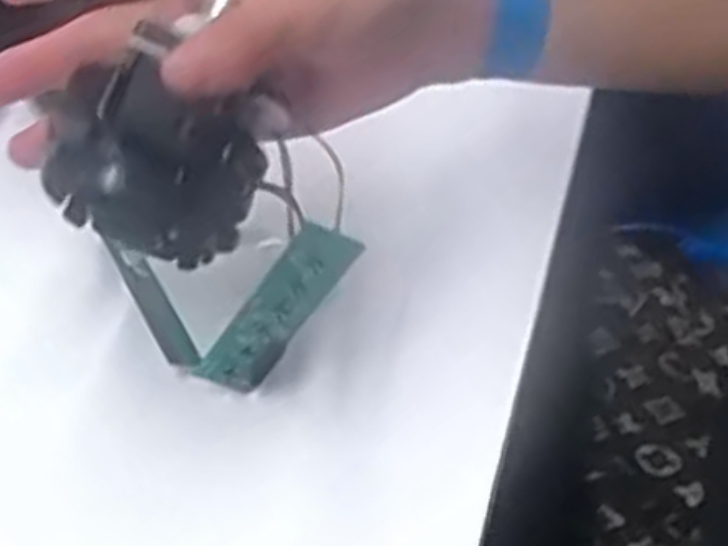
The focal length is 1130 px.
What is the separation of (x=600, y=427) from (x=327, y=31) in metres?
0.244

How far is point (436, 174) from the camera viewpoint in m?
0.473

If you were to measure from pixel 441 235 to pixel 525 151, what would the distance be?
0.215 feet

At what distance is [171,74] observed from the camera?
0.343 metres

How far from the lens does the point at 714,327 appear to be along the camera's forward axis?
498 millimetres

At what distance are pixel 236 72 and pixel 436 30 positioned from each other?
8.3cm

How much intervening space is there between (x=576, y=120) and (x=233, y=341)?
0.203 meters

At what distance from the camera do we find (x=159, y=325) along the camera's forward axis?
0.427m

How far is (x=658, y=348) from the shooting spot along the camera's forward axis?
1.640ft

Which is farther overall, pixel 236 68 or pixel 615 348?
pixel 615 348

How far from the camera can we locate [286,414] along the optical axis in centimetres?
40.7

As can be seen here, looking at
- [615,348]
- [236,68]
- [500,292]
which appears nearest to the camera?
[236,68]

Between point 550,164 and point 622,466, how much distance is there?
0.450 feet

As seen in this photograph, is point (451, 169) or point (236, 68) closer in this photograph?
point (236, 68)

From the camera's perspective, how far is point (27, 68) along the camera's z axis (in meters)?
0.386

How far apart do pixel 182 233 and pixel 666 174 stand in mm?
874

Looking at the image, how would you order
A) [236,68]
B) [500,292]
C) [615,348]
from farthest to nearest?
[615,348] > [500,292] > [236,68]

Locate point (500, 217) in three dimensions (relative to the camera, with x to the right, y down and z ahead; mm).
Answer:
(55, -23, 465)

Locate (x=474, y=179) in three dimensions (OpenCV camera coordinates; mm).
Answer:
(46, -39, 479)

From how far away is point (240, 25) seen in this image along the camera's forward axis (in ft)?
1.148

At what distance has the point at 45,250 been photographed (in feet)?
1.482

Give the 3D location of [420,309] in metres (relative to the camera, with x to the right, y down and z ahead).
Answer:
(0.021, 0.014, 0.428)

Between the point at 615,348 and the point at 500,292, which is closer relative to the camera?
the point at 500,292
